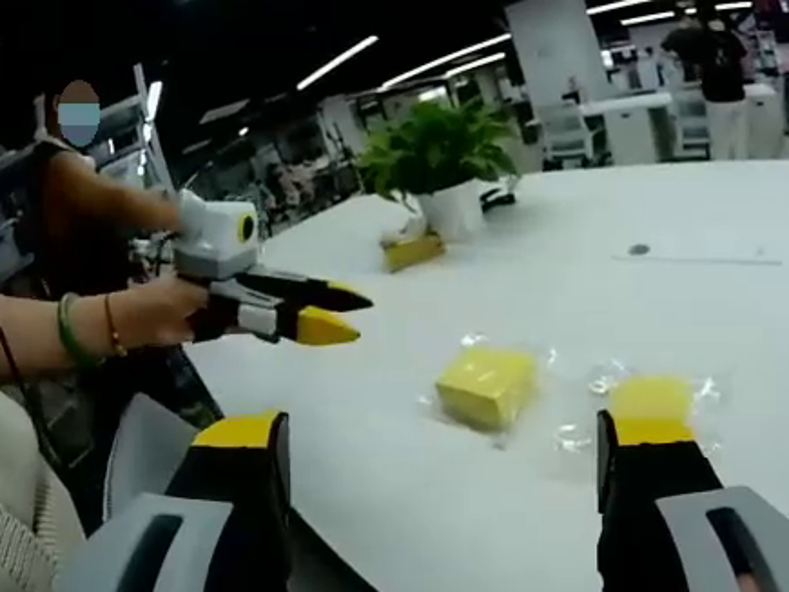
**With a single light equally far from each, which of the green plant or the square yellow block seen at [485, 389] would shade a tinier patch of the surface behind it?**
The square yellow block.

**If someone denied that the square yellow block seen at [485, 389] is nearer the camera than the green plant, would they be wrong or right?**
Wrong.

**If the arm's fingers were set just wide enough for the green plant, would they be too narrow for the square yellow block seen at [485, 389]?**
No.

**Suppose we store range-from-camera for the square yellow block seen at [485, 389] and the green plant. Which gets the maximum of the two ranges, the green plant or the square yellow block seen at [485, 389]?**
The green plant.

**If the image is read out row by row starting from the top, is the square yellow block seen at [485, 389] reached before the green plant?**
No.

